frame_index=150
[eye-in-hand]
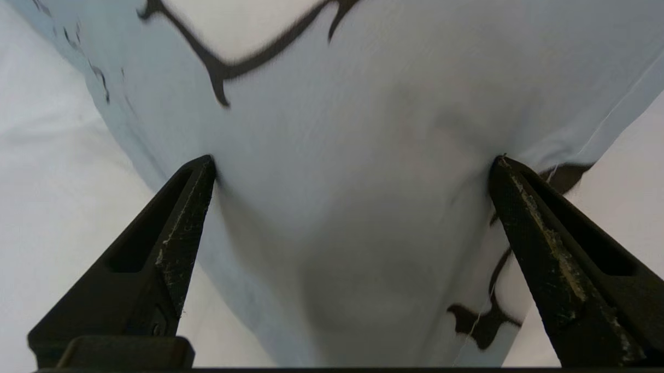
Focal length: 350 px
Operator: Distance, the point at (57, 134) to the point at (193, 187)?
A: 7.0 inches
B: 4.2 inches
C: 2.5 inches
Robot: A
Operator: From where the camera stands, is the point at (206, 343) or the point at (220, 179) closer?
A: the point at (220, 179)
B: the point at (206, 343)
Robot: A
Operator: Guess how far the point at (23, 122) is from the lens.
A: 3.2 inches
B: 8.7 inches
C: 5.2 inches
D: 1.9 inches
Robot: B
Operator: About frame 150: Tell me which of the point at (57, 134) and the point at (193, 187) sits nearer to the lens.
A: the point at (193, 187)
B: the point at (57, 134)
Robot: A
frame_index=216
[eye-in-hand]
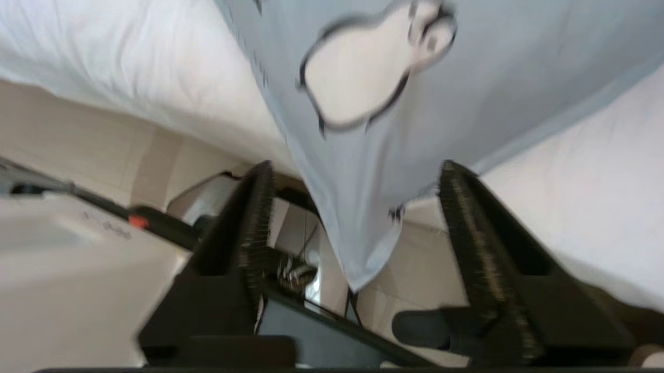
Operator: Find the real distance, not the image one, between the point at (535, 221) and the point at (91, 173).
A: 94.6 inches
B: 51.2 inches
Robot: B
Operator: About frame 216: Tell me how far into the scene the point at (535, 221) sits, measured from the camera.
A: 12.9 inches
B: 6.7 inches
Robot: A
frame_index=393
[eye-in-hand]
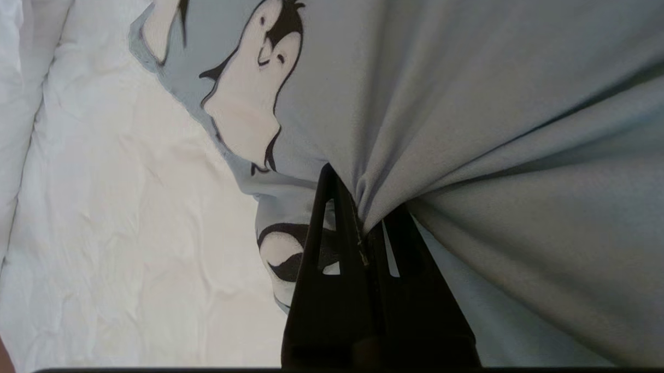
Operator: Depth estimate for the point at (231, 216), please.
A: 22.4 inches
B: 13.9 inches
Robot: A
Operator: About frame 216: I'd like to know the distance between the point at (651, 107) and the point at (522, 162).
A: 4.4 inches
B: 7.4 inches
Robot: A
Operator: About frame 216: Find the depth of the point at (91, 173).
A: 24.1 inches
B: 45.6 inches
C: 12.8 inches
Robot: B
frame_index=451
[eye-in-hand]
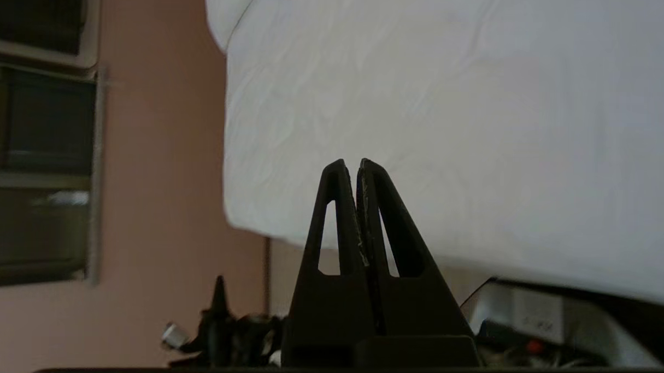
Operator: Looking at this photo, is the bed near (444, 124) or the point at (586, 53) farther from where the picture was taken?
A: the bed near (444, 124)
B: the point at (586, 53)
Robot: A
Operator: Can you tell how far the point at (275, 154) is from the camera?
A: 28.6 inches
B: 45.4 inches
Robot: B
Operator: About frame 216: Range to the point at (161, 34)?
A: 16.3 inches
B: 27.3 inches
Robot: A
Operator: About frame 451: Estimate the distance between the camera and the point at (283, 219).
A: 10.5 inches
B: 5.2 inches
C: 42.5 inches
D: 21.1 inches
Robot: C
